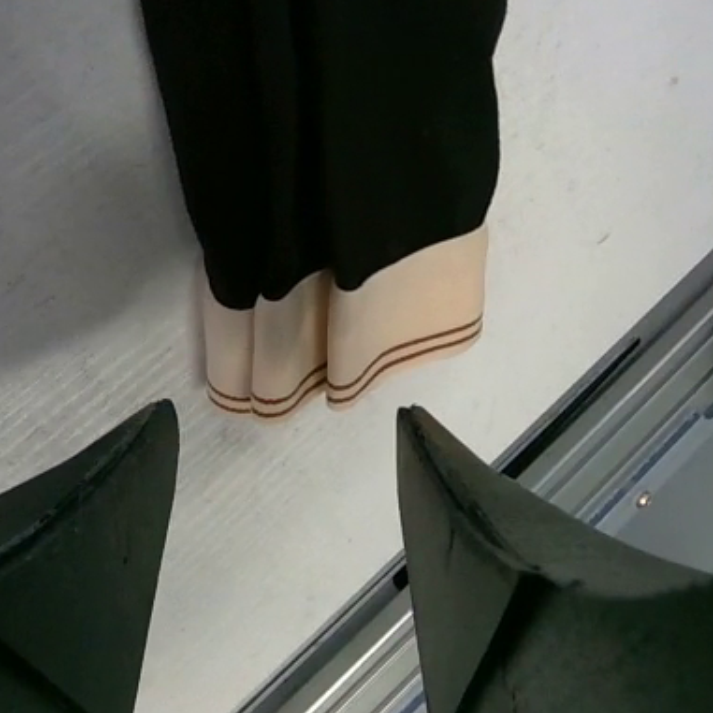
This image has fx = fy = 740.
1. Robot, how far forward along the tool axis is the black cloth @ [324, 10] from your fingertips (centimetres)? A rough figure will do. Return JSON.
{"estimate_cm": 6}
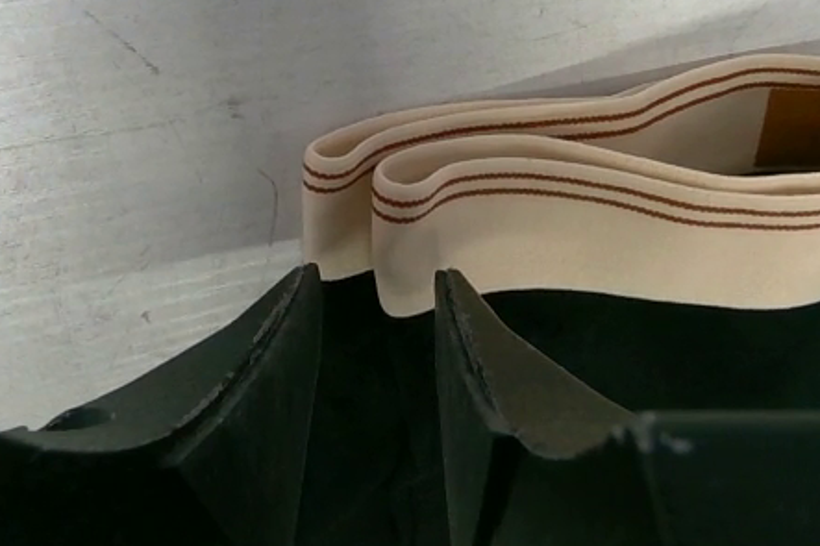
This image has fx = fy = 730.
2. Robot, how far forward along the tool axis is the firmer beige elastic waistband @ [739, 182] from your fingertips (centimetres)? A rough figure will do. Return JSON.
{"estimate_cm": 1}
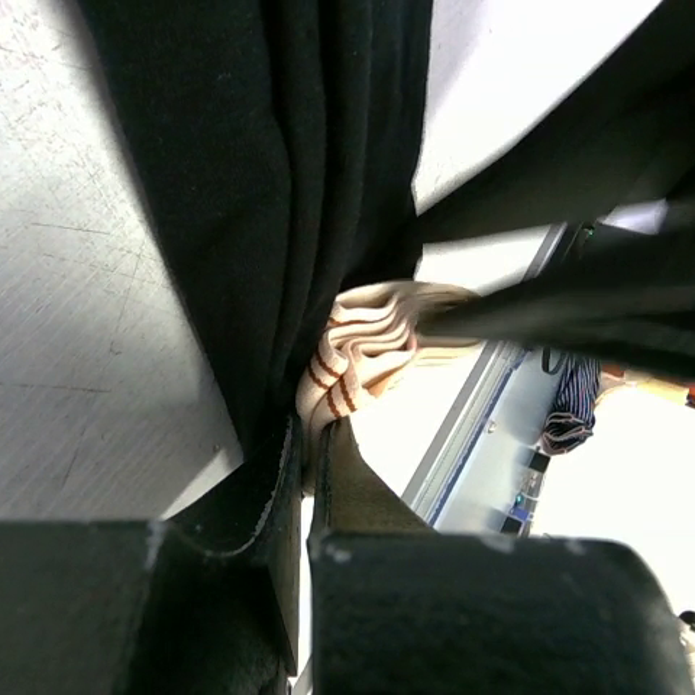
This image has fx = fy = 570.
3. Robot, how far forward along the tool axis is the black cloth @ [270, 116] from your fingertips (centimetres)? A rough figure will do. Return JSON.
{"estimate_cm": 2}
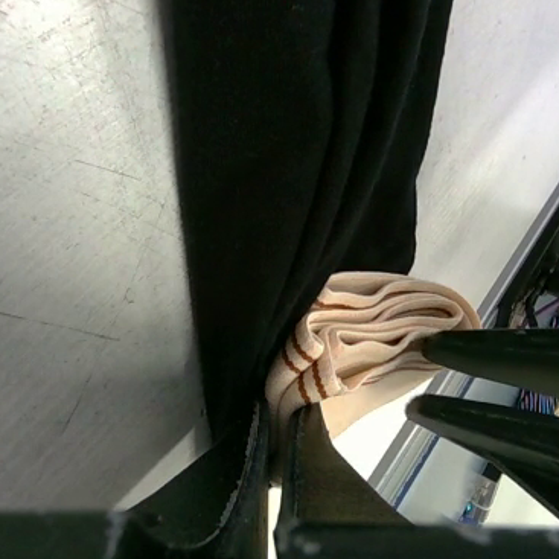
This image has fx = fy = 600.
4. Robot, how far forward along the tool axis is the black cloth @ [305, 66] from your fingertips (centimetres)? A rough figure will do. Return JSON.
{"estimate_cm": 3}
